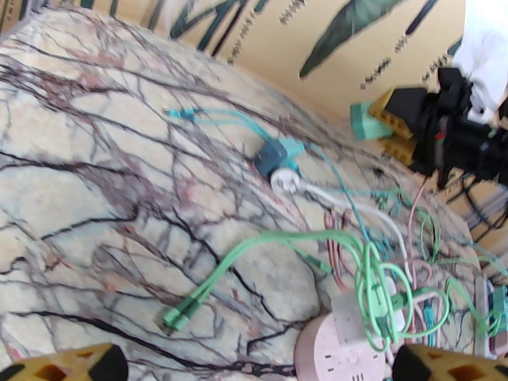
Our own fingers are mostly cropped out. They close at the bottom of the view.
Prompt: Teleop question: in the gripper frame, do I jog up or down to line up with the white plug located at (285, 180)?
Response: down

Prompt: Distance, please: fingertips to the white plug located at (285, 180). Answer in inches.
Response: about 10.9 in

